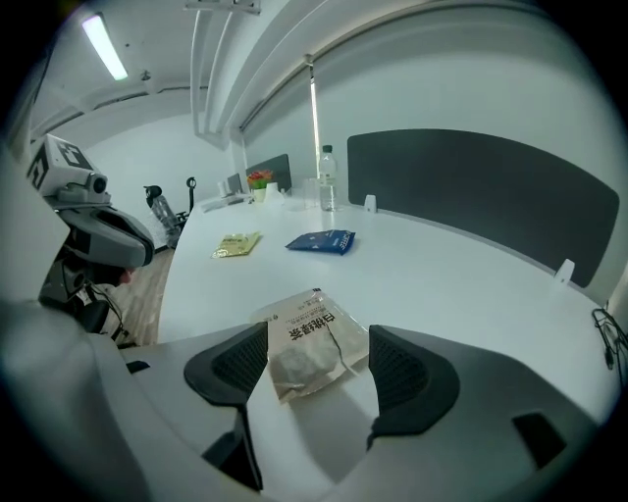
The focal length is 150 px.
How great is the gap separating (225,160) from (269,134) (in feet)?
5.89

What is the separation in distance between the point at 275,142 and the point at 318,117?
2.193 feet

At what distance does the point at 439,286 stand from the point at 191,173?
11.364ft

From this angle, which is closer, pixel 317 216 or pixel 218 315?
pixel 218 315

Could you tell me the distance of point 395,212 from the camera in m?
0.41

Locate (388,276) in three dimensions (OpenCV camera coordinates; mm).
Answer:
(100, 31, 189)

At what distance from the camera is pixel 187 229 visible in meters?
0.50

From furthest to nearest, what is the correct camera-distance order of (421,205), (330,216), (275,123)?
(275,123), (330,216), (421,205)

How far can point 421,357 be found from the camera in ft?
0.13

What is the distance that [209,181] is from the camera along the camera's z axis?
2361mm

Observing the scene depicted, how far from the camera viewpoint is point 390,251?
24.3 centimetres

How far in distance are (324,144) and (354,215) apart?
28.22 inches

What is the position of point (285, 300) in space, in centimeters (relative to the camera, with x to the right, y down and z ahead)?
(-3.4, 5.6, 16.7)

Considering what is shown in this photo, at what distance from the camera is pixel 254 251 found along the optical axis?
284 millimetres

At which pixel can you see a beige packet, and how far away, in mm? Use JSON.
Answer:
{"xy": [309, 344], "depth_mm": 119}

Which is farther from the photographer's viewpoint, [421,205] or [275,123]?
[275,123]

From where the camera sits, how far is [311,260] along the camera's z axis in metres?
0.24

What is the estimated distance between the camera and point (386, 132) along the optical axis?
0.32 metres
